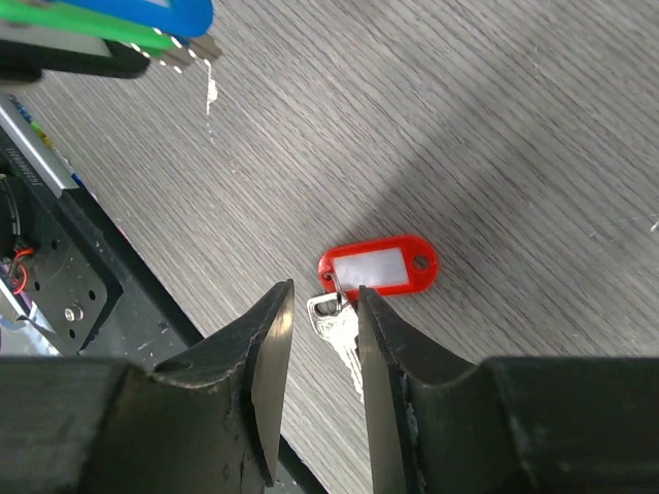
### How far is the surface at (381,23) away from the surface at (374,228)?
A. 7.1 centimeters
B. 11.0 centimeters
A. 7.1 centimeters

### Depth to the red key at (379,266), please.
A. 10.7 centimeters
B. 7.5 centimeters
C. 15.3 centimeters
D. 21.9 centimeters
C. 15.3 centimeters

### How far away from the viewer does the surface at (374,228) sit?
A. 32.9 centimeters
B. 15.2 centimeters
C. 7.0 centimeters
B. 15.2 centimeters

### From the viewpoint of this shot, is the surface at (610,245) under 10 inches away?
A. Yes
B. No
A. Yes

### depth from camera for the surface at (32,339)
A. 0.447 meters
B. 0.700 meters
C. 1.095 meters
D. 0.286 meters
D. 0.286 meters

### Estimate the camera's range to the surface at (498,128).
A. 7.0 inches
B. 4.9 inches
B. 4.9 inches

